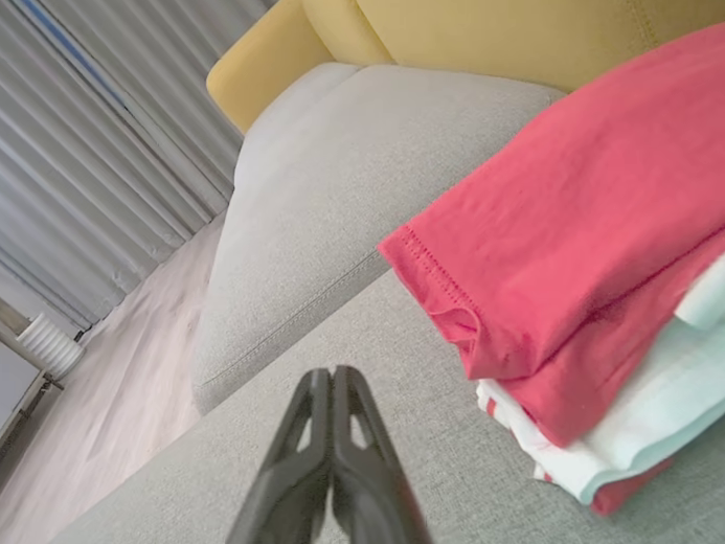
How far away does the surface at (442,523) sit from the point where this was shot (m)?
0.181 m
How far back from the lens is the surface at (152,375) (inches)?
75.3 in
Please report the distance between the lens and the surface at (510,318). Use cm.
18.7 cm
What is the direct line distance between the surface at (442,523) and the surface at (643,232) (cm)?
11.8 cm
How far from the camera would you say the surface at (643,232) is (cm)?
16.2 cm
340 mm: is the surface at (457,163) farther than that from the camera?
Yes
